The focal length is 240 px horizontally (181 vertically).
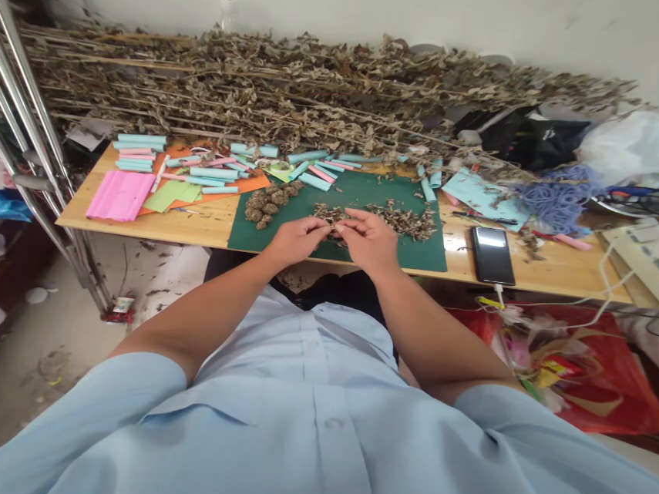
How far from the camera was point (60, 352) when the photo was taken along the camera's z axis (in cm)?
79.2

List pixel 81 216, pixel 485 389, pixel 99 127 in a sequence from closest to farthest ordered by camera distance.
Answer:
pixel 485 389 → pixel 81 216 → pixel 99 127

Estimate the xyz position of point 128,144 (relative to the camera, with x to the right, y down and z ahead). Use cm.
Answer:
(-43.2, -29.8, 44.0)

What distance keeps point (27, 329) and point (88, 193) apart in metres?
1.053

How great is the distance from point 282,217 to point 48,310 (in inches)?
48.51

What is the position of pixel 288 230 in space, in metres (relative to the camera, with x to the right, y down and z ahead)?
(-0.072, -0.037, 0.409)

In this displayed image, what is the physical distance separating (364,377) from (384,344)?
0.817 ft

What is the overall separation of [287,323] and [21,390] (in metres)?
1.263

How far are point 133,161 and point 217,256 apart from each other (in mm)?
346

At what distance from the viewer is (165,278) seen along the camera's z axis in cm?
99.3

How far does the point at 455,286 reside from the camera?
1496 millimetres

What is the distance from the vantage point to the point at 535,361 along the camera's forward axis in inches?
39.38

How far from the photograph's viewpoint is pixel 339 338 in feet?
1.398

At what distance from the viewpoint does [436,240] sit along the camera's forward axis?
0.585m

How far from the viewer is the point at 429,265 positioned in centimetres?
56.3

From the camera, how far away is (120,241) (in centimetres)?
98.6

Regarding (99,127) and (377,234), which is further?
(99,127)

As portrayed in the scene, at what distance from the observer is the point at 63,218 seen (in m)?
0.373

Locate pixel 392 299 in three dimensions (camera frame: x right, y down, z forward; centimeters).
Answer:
(9.1, 10.5, 41.2)

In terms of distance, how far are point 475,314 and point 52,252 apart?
1.618 m

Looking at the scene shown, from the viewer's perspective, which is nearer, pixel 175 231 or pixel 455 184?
pixel 175 231

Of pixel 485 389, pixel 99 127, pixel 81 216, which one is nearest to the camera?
pixel 485 389
